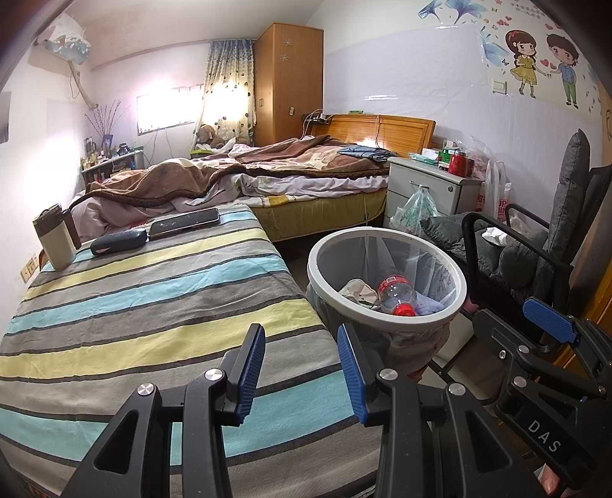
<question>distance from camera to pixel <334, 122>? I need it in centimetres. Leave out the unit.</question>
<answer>183.9</answer>
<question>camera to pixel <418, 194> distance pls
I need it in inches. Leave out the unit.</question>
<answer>34.1</answer>
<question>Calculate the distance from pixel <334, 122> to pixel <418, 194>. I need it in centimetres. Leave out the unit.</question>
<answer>142.4</answer>
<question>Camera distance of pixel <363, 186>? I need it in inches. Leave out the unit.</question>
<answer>41.2</answer>
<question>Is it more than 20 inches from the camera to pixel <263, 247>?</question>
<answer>No.</answer>
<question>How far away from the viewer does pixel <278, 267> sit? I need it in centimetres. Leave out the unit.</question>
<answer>31.9</answer>
